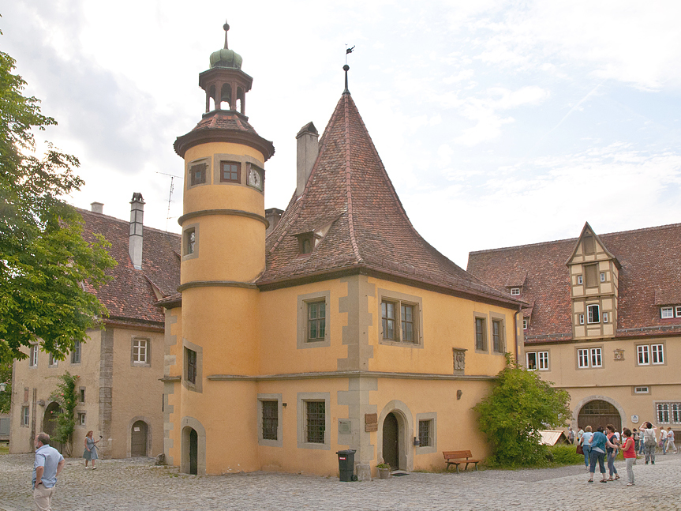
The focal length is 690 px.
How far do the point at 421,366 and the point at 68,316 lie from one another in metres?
9.99

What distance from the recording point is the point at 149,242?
118 ft

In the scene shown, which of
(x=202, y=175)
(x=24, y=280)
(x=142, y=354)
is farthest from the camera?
(x=142, y=354)

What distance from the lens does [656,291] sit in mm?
37423

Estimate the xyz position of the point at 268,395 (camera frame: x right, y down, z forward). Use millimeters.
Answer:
(-2108, 4094, 20127)

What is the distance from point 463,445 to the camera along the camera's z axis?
21.6 meters

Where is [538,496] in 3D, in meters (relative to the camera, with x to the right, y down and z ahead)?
(4.23, 5.15, 14.82)

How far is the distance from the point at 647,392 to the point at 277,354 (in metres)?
24.5

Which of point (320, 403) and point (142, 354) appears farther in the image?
point (142, 354)

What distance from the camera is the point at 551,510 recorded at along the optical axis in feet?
41.8

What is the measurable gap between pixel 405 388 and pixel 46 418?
1948 cm

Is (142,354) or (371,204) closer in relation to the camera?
(371,204)

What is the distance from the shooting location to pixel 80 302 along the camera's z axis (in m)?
15.7

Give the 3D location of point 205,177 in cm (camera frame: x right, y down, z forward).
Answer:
(-418, -242, 2119)

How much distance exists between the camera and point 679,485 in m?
16.6

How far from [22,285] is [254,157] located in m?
9.02

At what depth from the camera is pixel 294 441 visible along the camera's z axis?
1922cm

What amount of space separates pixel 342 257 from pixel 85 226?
62.7 ft

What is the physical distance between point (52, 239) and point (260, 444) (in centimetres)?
845

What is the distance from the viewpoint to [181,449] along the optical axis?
20131 mm

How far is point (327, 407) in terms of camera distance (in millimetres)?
18479

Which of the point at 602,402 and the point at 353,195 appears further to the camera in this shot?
the point at 602,402

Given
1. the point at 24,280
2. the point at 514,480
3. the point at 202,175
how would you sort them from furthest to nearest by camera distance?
the point at 202,175 > the point at 514,480 > the point at 24,280
